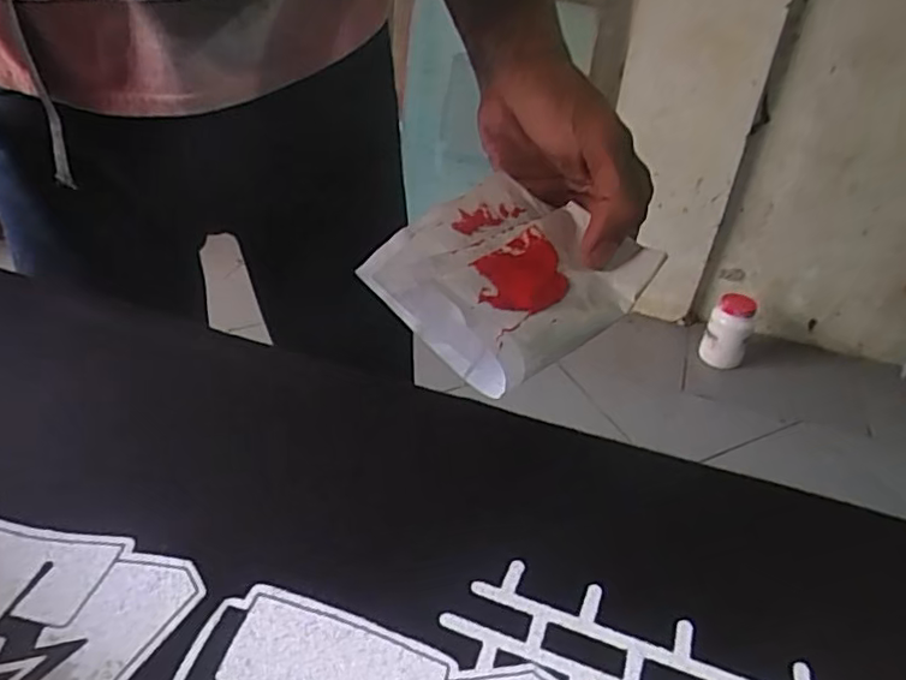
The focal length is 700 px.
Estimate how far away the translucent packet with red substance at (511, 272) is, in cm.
31.0
